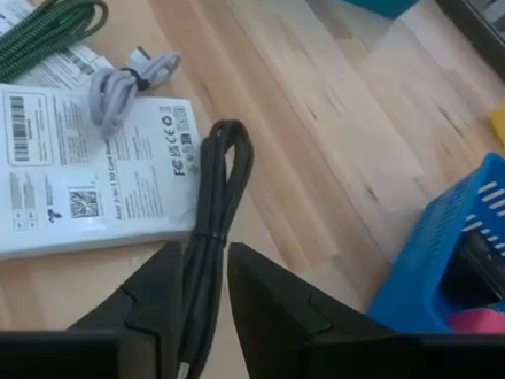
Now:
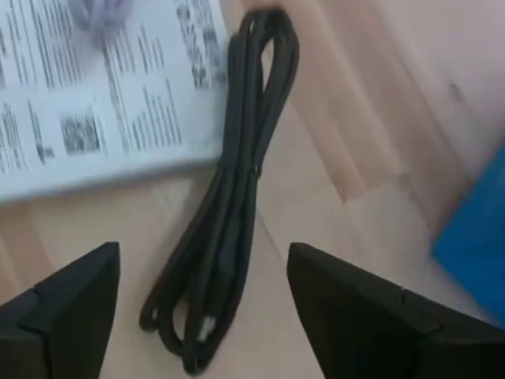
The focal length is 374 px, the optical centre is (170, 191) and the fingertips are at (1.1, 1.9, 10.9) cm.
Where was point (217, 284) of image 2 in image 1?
[191, 334]
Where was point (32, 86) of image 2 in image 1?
[49, 164]
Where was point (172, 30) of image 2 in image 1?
[158, 132]
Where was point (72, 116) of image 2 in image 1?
[79, 189]
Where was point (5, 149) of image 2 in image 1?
[22, 211]
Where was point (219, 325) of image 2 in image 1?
[193, 370]
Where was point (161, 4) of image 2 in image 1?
[150, 113]
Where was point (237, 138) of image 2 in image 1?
[207, 215]
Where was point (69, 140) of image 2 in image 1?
[74, 208]
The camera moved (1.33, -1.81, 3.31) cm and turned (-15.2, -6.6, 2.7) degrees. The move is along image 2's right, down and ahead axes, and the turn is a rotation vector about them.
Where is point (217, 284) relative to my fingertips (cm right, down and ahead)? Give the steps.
Match in image 1: (191, 334)
Lens distortion: small
With the camera's turn undone = (191, 334) rotated by (15.2, 6.6, -2.7) degrees = (236, 228)
Parallax in y = 228 - 284 = -56 px
Pixels from centre = 228 - 191 = 37 px
Depth = (focal length × move down - pixels from centre × move ahead) / parallax = (374 × (-1.81) - 37 × 3.31) / (-56) = (-676.94 - 122.47) / (-56) = -799.41 / (-56) = 14.3 cm
Right of the camera = (x - centre x) × depth / focal length = (217 - 170) × 14.3 / 374 = 1.8 cm
Down from the camera = (y - centre y) × depth / focal length = (284 - 191) × 14.3 / 374 = 3.6 cm
From the fingertips = (right, down, depth) - fingertips = (1.8, 3.6, 14.3) - (1.1, 1.9, 10.9) = (0.7, 1.7, 3.4) cm
Would the fingertips close on that exact spot? no
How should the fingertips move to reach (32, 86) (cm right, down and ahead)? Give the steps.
Match in image 1: (49, 164)
Lens distortion: small
With the camera's turn undone = (49, 164) rotated by (15.2, 6.6, -2.7) degrees = (87, 67)
Parallax in x = 87 - 32 = 55 px
Pixels from centre = 87 - 170 = -83 px
Depth = (focal length × move right - pixels from centre × move ahead) / parallax = (374 × 1.33 - (-83) × 3.31) / 55 = (497.42 - (-274.73)) / 55 = 772.15 / 55 = 14.0 cm
Right of the camera = (x - centre x) × depth / focal length = (32 - 170) × 14.0 / 374 = -5.2 cm
Down from the camera = (y - centre y) × depth / focal length = (86 - 191) × 14.0 / 374 = -3.9 cm
From the fingertips = (right, down, depth) - fingertips = (-5.2, -3.9, 14.0) - (1.1, 1.9, 10.9) = (-6.3, -5.8, 3.1) cm
Would the fingertips close on that exact spot? no
